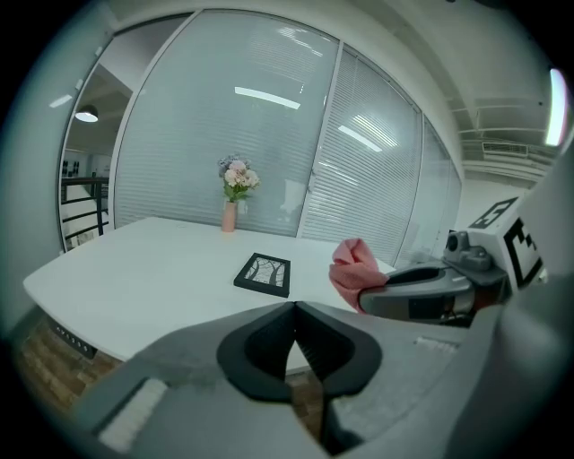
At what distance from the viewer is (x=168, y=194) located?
51.4 cm

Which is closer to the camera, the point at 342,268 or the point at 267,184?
the point at 342,268

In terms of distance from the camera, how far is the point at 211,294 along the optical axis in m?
0.211

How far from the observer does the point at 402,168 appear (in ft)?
2.758

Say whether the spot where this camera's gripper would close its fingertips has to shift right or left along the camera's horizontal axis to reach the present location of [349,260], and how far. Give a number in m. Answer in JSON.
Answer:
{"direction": "right", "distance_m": 0.054}

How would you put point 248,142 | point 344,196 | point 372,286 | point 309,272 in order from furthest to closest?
point 344,196
point 248,142
point 309,272
point 372,286

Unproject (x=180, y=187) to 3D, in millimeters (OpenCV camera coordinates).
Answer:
(-511, -206, 527)

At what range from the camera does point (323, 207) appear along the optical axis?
741mm

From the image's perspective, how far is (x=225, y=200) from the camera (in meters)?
0.604

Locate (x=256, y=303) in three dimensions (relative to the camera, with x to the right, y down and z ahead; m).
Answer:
(-0.057, 0.131, 0.224)

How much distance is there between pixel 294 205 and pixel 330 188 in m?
0.230

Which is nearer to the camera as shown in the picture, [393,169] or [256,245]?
[256,245]

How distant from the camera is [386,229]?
0.928 meters

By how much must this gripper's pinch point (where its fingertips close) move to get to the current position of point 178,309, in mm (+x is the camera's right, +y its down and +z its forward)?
(-176, 67, 45)

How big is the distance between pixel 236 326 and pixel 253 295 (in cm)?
19.6

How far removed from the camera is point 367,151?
0.718 meters

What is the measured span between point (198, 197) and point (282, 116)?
57.2 cm

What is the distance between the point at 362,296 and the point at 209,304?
0.224 metres

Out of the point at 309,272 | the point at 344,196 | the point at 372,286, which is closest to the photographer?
the point at 372,286

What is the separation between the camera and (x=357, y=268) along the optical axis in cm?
12.0

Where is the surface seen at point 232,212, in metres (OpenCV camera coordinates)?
(-0.234, -0.077, 0.543)

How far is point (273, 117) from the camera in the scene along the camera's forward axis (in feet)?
1.797

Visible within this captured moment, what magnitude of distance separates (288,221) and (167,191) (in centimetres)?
63.3

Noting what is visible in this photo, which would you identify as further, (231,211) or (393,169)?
(393,169)

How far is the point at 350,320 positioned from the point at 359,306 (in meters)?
0.070

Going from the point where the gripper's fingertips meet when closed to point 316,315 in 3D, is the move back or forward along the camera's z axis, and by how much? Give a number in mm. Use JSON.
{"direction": "back", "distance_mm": 25}

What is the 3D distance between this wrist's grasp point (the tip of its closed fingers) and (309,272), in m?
0.282
